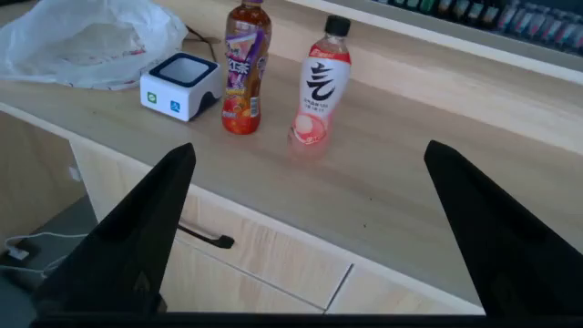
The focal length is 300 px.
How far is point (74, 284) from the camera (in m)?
0.06
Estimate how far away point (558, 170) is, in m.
0.58
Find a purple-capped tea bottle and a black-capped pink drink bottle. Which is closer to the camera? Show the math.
Purple-capped tea bottle: at (244, 73), depth ~ 43.1 cm
Black-capped pink drink bottle: at (317, 87), depth ~ 39.0 cm
Comparison: 39.0 < 43.1
Closer to the camera: black-capped pink drink bottle
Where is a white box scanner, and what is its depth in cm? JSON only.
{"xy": [180, 86], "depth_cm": 48.0}
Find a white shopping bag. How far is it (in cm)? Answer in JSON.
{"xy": [86, 41], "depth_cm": 65.9}
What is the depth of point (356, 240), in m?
0.39
